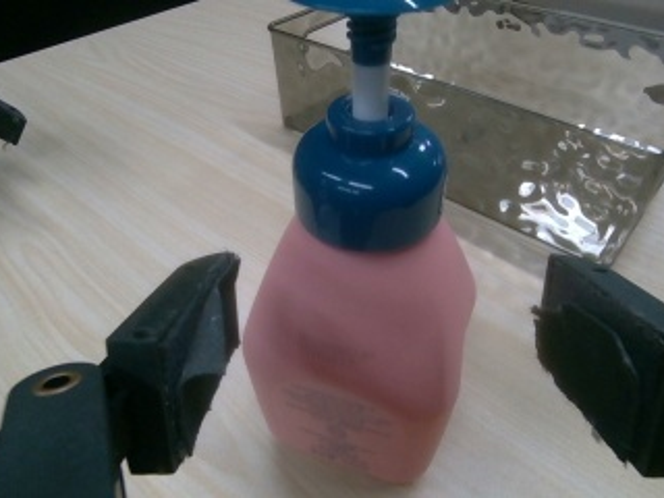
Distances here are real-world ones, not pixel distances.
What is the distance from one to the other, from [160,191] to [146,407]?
26.7 cm

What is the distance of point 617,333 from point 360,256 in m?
0.056

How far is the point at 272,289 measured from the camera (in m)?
0.129

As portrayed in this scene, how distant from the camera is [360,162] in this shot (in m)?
0.099

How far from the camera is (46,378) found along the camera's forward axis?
0.212ft

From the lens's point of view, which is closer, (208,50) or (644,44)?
(644,44)

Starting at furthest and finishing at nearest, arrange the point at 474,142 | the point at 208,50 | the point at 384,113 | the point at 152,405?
the point at 208,50, the point at 474,142, the point at 384,113, the point at 152,405

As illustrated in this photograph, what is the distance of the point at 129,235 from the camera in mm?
281

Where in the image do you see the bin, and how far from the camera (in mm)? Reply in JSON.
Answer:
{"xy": [538, 123], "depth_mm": 219}

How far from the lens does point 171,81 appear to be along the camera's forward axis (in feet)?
1.410

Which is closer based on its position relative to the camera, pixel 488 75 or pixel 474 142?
pixel 474 142

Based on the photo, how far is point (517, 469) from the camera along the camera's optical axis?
17.7 centimetres

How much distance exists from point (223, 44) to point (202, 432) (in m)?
0.424

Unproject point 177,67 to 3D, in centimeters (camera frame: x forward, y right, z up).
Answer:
(45.1, -15.3, 18.0)

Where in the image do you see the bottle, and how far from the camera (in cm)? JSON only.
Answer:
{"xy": [362, 322], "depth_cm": 11.6}

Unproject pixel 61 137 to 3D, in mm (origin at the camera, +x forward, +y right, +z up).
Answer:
(364, -215, 88)

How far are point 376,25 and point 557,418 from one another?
0.596 ft

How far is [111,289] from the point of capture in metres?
0.251

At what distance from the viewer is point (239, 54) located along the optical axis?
470mm
